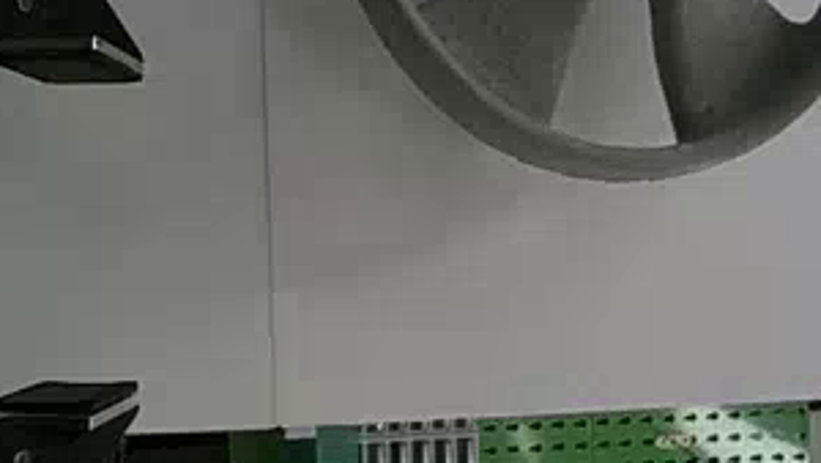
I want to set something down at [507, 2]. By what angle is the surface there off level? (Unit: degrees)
~9°

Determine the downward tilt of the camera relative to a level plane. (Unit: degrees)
~86°

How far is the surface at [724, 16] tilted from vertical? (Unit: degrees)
~68°

